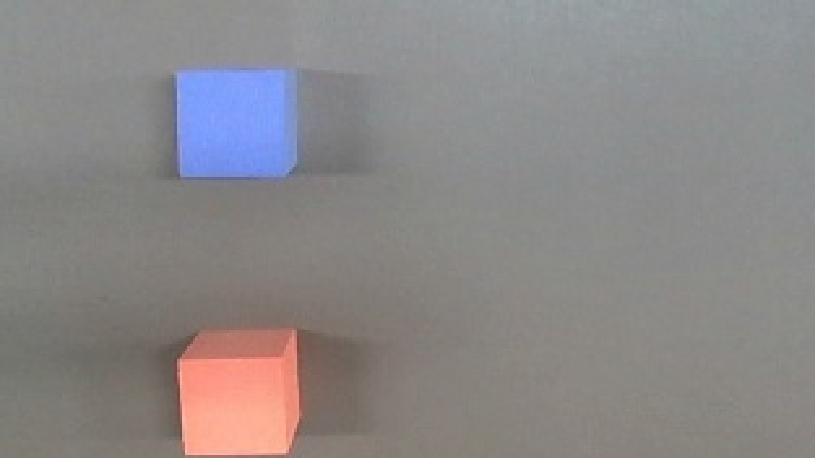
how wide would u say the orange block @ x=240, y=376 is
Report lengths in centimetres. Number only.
7
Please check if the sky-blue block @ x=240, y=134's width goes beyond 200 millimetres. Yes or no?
no
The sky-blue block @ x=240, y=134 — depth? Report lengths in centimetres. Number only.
56
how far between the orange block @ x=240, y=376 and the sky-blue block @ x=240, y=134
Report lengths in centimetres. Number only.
14
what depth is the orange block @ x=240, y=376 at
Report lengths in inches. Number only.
23
